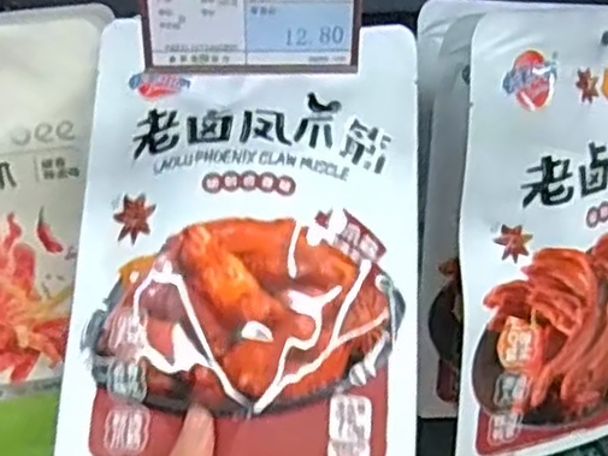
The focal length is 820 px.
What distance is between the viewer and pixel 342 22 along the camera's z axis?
0.30 meters

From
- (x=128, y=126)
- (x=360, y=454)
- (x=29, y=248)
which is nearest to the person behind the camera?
(x=360, y=454)

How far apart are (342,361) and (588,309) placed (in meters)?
0.16

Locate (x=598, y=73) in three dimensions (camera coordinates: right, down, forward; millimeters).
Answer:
(154, -81, 421)

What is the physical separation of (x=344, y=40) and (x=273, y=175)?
91 millimetres

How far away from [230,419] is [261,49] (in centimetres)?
15.4

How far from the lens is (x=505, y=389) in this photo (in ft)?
1.43

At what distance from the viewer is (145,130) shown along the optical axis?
40.3 centimetres

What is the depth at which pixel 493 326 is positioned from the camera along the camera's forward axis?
1.397 ft

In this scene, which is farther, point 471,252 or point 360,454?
point 471,252

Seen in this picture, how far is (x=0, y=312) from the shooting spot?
1.453 ft

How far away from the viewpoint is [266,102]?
398 millimetres

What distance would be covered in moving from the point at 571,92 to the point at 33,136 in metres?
0.28

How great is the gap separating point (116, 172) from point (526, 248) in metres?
0.21

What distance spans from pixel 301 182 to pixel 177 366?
0.10 meters

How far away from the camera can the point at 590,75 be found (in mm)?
417

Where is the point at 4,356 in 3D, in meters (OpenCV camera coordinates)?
(-0.159, 0.068, 0.449)

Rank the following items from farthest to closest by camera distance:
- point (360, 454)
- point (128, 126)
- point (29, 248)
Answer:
point (29, 248) → point (128, 126) → point (360, 454)

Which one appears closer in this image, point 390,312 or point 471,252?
point 390,312

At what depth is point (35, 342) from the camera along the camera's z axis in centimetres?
45.0

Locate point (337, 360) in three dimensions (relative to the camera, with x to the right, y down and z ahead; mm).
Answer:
(15, 58, 362)

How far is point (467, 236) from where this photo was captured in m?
0.41
